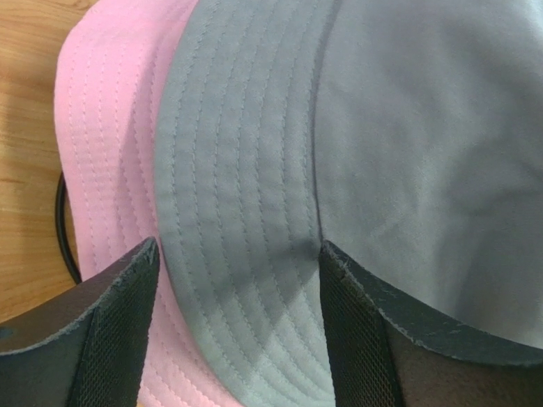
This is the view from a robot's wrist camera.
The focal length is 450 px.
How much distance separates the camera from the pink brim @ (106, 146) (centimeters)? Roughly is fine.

I'd say 15 centimeters.

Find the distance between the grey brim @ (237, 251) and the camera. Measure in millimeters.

The camera is 138 millimeters from the grey brim @ (237, 251).

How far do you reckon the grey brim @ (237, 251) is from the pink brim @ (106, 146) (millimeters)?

It's about 60 millimeters.

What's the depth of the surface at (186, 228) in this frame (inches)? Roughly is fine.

About 5 inches from the camera.

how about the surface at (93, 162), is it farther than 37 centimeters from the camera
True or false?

false

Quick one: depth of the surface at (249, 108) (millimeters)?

It's about 138 millimeters away.

